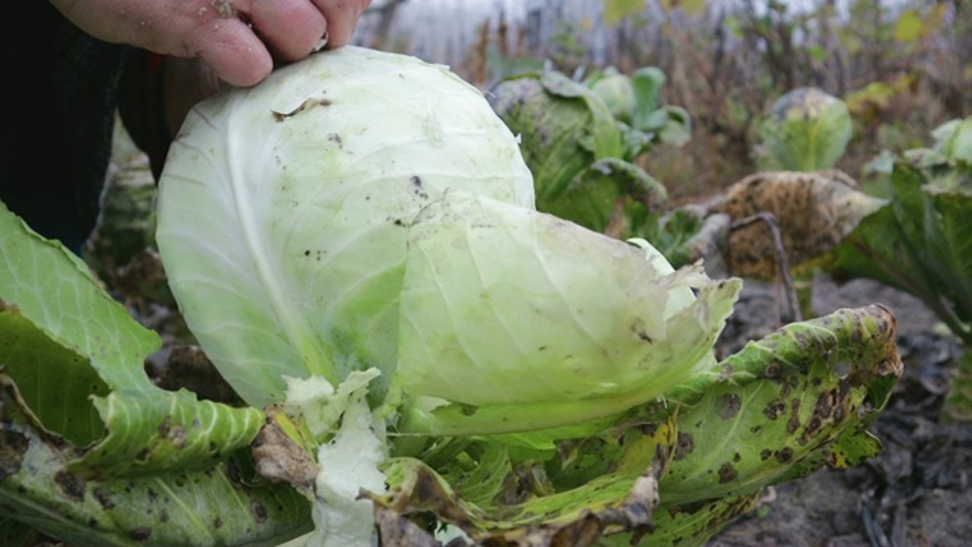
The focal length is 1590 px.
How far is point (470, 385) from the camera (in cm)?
57.3
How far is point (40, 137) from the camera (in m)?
0.901
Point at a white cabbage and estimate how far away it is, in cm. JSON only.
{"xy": [412, 257], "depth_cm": 57.1}
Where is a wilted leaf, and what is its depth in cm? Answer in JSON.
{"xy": [782, 406], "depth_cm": 60.7}
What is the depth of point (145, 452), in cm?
53.6
